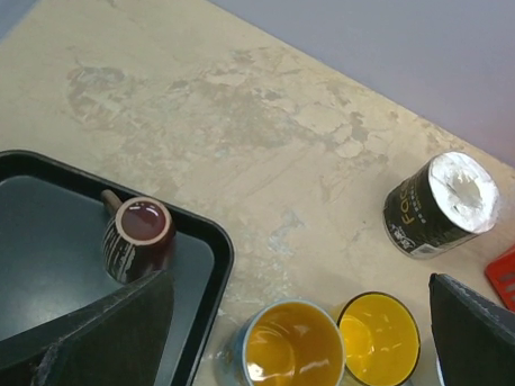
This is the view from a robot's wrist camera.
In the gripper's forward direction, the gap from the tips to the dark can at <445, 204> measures 9.4 in.
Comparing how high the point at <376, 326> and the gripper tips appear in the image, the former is lower.
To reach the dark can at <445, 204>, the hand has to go right.
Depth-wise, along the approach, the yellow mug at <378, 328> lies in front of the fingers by 5.3 in.
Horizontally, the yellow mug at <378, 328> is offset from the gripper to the right.
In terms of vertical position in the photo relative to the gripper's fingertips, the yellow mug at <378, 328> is further down.
